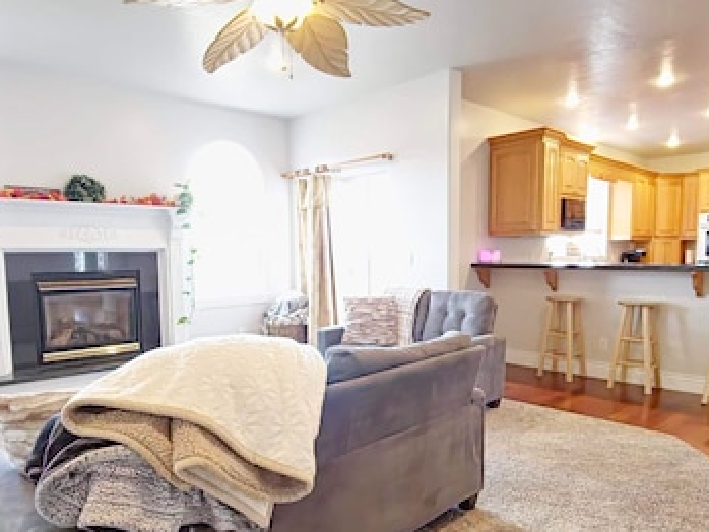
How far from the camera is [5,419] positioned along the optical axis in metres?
1.42

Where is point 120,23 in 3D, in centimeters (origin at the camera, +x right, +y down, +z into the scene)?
(-156, -159, 364)

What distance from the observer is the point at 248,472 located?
4.06 ft

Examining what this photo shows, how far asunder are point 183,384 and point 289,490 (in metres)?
0.39

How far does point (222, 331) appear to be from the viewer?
224 inches

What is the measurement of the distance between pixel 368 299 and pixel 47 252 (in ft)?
9.26

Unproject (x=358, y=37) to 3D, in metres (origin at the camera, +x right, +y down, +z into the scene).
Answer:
(0.02, -1.62, 3.98)

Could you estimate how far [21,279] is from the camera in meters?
4.44

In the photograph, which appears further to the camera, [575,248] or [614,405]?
[575,248]

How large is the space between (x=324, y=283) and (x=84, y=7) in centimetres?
322

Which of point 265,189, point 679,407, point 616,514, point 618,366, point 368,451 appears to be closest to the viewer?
point 368,451

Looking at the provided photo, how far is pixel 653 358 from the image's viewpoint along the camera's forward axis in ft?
14.6

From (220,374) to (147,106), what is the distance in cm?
454

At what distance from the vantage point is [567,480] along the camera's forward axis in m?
2.64

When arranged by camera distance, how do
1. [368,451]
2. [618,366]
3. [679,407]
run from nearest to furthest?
[368,451], [679,407], [618,366]

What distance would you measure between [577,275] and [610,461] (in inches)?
96.3

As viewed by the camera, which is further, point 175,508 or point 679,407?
point 679,407

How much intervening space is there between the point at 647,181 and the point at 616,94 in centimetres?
322

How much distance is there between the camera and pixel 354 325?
4.43m

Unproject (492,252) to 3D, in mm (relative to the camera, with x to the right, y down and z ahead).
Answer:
(1404, -98, 5464)

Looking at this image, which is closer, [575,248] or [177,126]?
[177,126]

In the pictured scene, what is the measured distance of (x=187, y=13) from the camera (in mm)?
3501

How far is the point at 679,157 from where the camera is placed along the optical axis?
859cm
